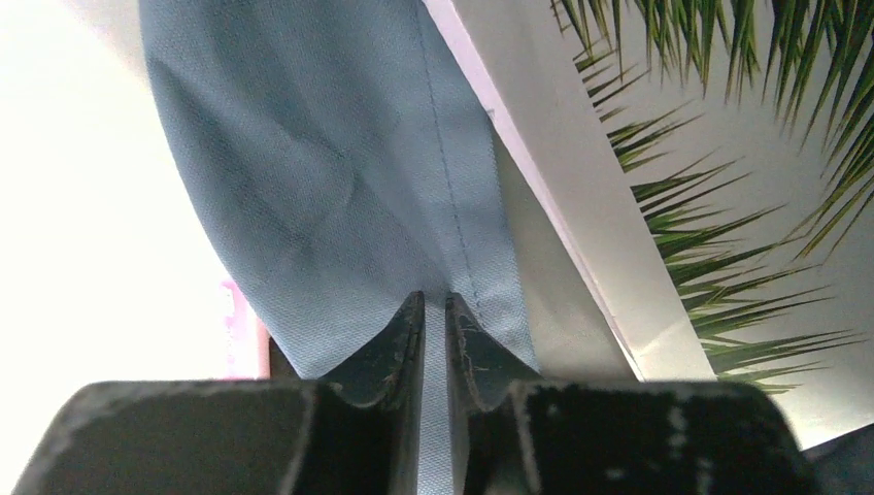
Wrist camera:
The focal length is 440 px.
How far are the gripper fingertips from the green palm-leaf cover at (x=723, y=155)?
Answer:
92 millimetres
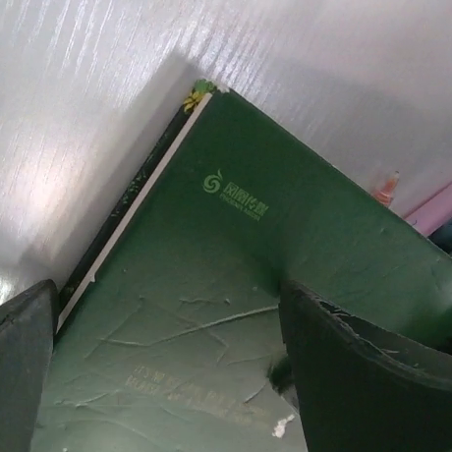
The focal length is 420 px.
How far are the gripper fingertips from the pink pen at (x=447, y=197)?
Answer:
227 millimetres
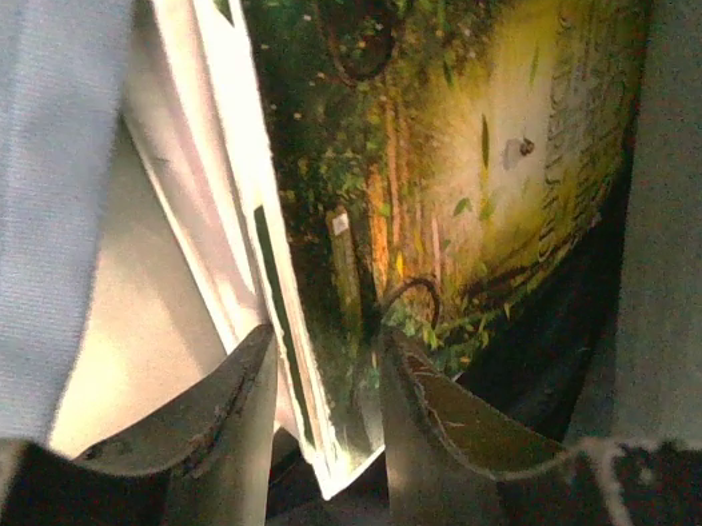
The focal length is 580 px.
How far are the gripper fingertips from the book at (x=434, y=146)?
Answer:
56 millimetres
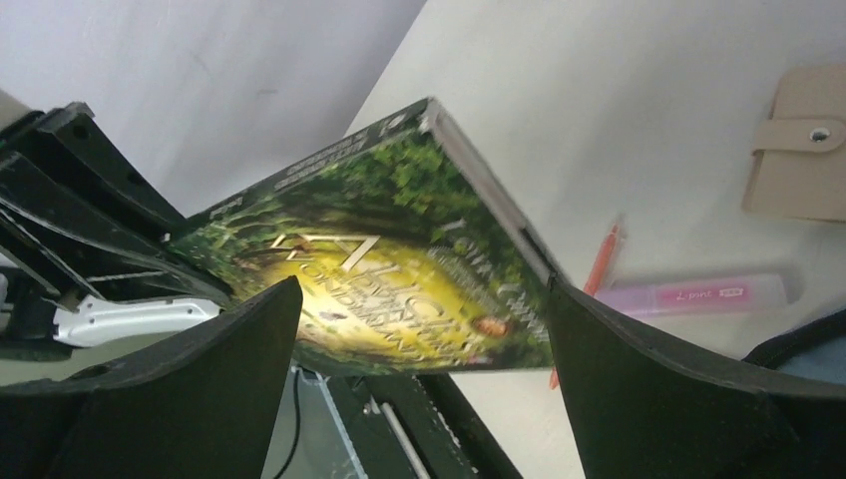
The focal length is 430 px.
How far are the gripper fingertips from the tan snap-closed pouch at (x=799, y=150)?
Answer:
279 millimetres
